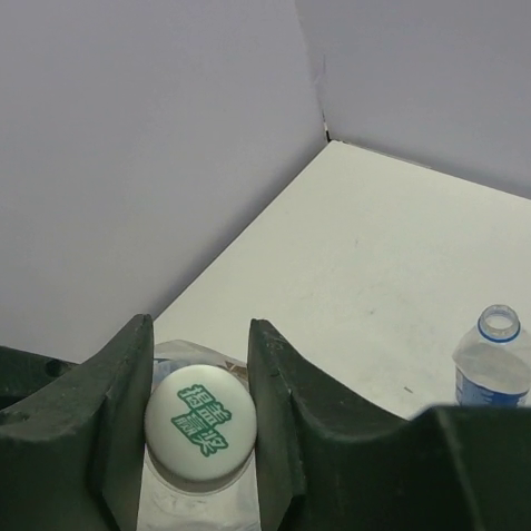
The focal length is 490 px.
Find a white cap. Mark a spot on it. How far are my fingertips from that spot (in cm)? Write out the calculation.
Where the fingertips would meet: at (200, 325), depth: about 14.9 cm
White cap: at (198, 411), depth: about 12.4 cm
Ahead = object depth - fingertip depth = 12.4 - 14.9 = -2.5 cm
Right of the fingertips: about 0.0 cm
Down from the fingertips: about 1.9 cm
Straight-line distance = sqrt(ahead^2 + right^2 + down^2) = sqrt((-2.5)^2 + 0.0^2 + 1.9^2) = 3.1 cm
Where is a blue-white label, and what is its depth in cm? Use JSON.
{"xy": [474, 395], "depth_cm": 46.3}
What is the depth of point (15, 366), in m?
0.20
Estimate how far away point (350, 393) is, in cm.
8.6
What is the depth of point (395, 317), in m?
0.67
